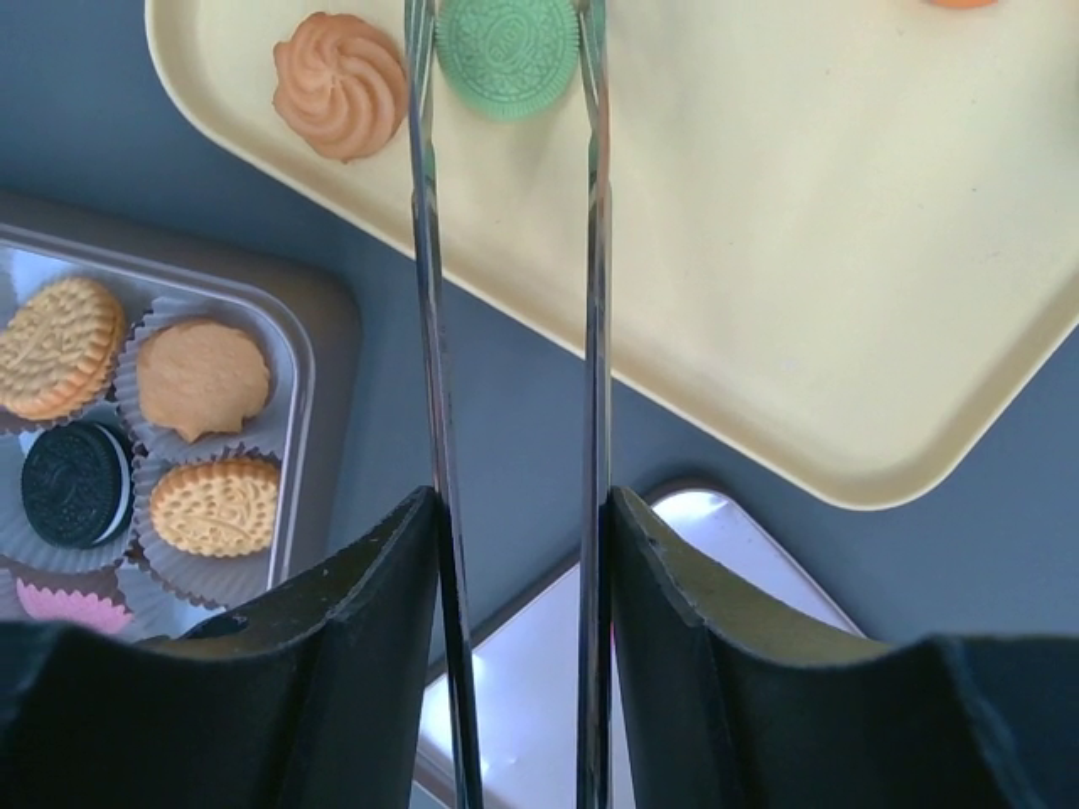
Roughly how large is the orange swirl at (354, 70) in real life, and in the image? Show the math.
Actual size ≈ 4.0 cm
Opposite edges: (294, 131), (387, 38)
Size in pixels = sqrt((387 - 294)^2 + (131 - 38)^2) = 132 px
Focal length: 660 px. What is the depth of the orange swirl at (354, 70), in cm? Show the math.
Depth = focal length * actual size / size in pixels = 660 * 4.0 / 132 = 20.0 cm
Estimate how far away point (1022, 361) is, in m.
0.231
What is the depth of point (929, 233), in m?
0.224
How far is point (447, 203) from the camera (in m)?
0.222
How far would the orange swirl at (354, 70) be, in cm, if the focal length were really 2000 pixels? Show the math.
Depth = focal length * actual size / size in pixels = 2000 * 4.0 / 132 = 60.6 cm
